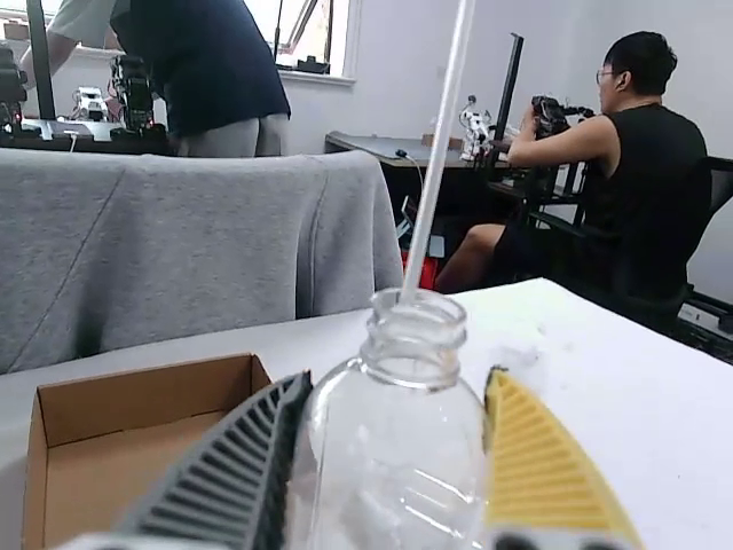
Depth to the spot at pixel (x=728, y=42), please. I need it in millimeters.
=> It's about 1891 mm away.
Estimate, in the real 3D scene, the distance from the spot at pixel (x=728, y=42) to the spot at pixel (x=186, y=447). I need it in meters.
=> Approximately 2.32 m.
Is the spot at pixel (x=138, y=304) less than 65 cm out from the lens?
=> Yep
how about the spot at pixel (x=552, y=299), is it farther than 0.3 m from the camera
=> Yep
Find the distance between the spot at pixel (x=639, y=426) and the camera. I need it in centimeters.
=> About 46 cm.
